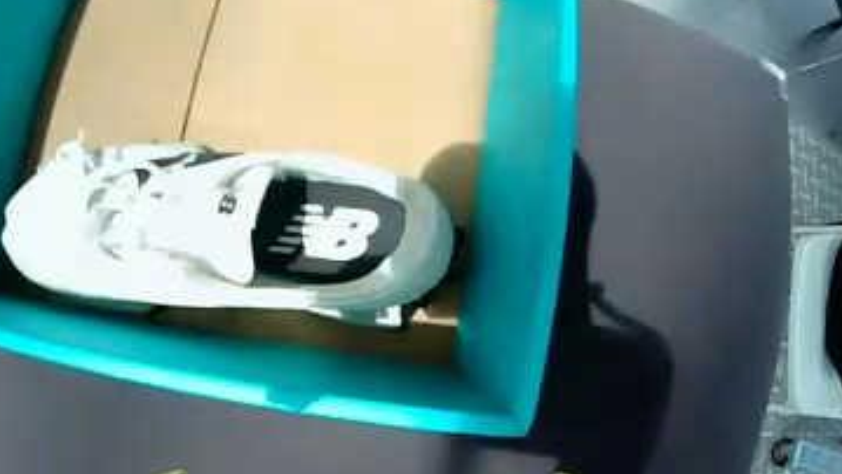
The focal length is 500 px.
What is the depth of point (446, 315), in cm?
32.6
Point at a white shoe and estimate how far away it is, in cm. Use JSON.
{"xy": [221, 231], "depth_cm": 21.2}
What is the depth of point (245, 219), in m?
0.209
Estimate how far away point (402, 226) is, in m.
0.268
